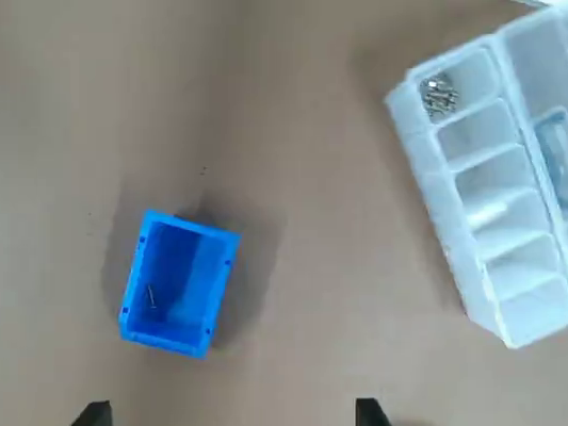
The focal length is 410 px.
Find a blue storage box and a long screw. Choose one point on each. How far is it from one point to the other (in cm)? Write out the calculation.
Blue storage box: pixel (177, 285), depth: about 57.0 cm
Long screw: pixel (150, 295), depth: about 56.1 cm
Difference across the image: about 3.7 cm
Depth difference = 57.0 - 56.1 = 0.9 cm
Straight-line distance = sqrt(difference across the image^2 + depth difference^2) = sqrt(3.7^2 + 0.9^2) = 3.8 cm
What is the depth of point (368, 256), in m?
0.578
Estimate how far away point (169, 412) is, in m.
0.600
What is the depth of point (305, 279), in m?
0.579
